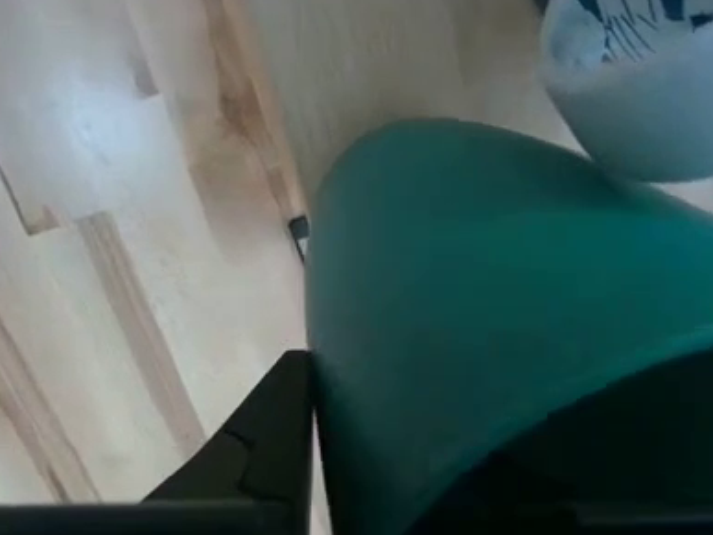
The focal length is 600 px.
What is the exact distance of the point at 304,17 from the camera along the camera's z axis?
156 mm

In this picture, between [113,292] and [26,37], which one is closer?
[26,37]

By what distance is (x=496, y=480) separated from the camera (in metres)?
0.064

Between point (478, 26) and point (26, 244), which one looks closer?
point (478, 26)

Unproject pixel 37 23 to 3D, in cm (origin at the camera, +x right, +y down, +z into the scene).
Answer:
(-14.6, -11.2, 25.7)

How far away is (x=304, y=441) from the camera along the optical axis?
0.236 ft

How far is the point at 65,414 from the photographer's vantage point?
1.027 ft

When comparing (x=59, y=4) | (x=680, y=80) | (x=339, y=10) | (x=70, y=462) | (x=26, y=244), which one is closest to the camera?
(x=680, y=80)

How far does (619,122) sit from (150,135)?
243 millimetres

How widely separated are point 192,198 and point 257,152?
40 mm

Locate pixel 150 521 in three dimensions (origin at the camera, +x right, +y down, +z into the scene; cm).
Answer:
(-1.2, 1.4, 3.2)

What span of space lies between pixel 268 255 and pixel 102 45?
12.9 cm

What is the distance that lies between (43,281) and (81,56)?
0.114 m

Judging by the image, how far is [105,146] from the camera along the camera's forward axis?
279mm

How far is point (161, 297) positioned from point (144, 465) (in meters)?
0.104

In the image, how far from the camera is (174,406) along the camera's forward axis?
0.325 m

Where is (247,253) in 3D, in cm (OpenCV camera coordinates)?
(-5.8, -0.7, 31.0)

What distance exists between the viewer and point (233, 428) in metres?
0.071

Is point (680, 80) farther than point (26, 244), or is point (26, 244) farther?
point (26, 244)

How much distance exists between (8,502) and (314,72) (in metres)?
0.312

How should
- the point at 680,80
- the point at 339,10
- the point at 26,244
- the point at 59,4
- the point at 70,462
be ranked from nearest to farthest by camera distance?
the point at 680,80
the point at 339,10
the point at 59,4
the point at 26,244
the point at 70,462

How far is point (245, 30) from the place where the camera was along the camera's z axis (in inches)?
10.96

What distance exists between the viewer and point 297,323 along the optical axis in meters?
0.328
